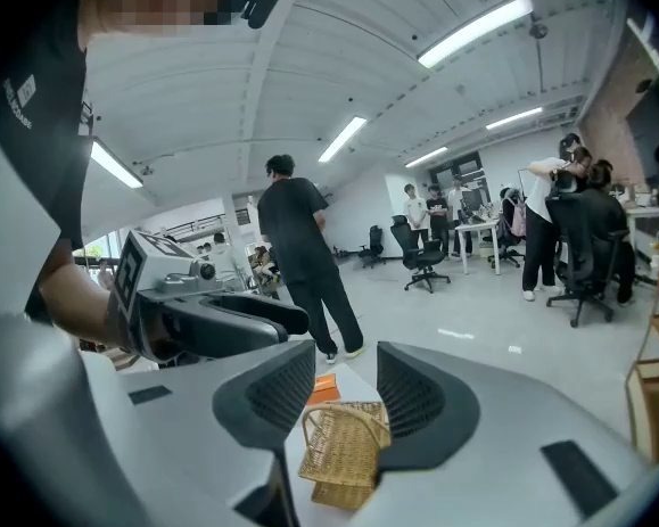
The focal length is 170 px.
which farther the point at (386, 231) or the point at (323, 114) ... point at (386, 231)
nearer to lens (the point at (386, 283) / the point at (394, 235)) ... point at (394, 235)
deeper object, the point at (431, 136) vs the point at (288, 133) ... point at (431, 136)
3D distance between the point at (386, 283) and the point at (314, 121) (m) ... 2.97
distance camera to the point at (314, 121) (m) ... 2.19
